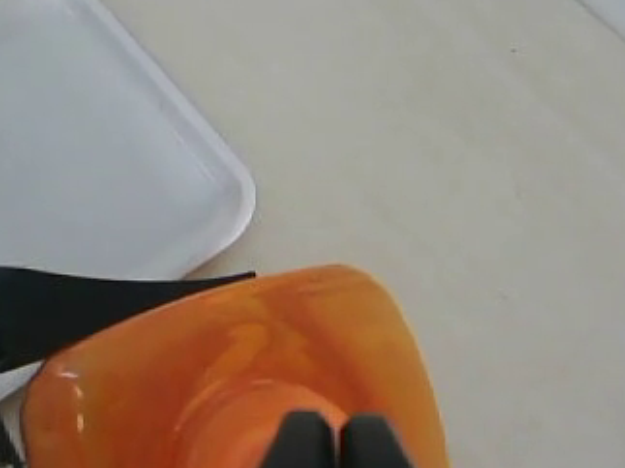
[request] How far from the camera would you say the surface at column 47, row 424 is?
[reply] around 18.7 centimetres
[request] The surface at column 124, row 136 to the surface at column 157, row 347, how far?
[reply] around 27.5 centimetres
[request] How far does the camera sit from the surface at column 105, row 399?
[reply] around 18.1 centimetres
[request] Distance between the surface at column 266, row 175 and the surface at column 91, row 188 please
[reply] around 7.8 centimetres
